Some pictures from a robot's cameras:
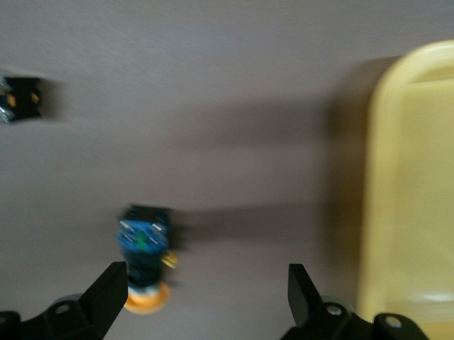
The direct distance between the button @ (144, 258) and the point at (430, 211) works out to 22.4 cm.
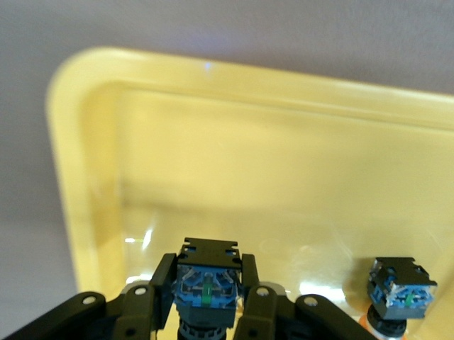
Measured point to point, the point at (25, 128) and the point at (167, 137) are 8.8 cm apart.
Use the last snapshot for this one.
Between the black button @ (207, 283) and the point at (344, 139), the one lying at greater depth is the point at (344, 139).
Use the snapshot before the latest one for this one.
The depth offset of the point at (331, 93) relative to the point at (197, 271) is -4.6 cm.
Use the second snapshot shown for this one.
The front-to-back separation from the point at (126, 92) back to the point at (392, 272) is 6.0 cm.
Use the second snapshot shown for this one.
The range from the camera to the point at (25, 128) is 17.0 cm.
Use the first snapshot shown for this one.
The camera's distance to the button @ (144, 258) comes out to 19.9 cm.
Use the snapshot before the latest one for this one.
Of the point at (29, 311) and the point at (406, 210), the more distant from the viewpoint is the point at (29, 311).
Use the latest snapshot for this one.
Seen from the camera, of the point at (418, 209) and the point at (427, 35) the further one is the point at (418, 209).
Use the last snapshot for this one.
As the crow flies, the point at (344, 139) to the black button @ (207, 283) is 12.4 cm.
